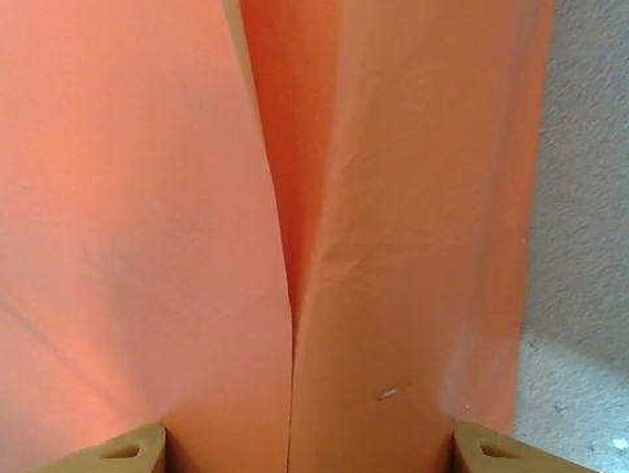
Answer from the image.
Report the depth value at the surface at <595, 123>.
9.9 cm.
At what distance from the camera does the surface at <370, 376> appear?
7.0 cm.
I want to know how far the surface at <413, 236> is from the camera.
7.0 cm.
I want to know how far the surface at <430, 459> is from the camera.
7.8 cm.
